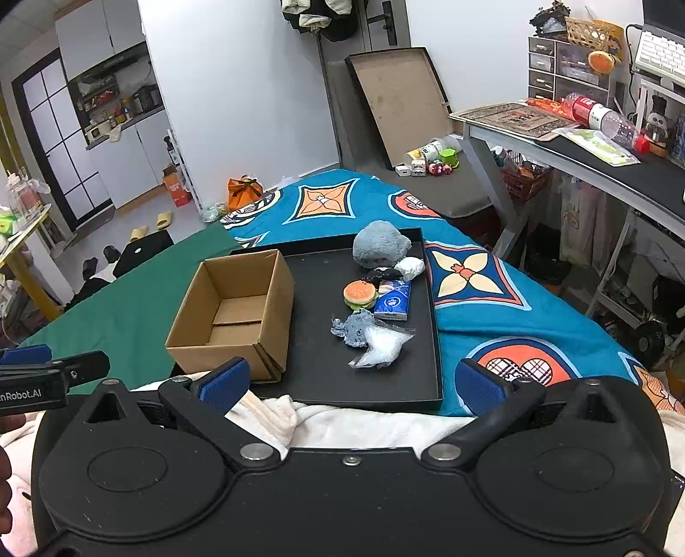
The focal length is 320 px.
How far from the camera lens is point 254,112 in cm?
147.4

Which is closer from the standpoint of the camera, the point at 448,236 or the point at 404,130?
the point at 448,236

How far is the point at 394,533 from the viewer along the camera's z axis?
0.037m

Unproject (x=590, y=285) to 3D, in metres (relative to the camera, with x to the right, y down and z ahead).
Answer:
(0.673, 0.010, 0.720)

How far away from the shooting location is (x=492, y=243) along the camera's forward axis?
91.6 cm

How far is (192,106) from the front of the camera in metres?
1.286

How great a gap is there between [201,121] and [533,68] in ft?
4.900

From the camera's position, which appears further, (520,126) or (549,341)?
(520,126)

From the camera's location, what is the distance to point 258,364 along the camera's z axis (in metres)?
0.382

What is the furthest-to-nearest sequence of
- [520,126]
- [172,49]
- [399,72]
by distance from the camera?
[172,49]
[399,72]
[520,126]

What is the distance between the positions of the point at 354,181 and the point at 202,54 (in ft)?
3.852

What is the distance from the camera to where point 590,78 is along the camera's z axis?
1.386 ft

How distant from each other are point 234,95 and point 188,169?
0.459 m

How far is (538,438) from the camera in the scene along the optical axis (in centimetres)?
5.4

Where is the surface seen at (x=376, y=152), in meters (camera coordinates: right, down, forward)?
(0.076, -0.411, 0.955)

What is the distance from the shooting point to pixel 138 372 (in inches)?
18.86

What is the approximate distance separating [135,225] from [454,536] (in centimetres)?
264.7

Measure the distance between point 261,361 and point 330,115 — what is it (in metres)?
1.730

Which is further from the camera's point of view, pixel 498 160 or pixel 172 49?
pixel 172 49

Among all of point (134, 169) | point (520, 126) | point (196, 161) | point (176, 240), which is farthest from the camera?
point (134, 169)

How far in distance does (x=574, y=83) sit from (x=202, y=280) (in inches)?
33.69

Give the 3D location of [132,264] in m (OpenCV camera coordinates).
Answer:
(-0.978, -0.081, 1.180)

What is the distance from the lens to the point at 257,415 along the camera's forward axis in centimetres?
34.2
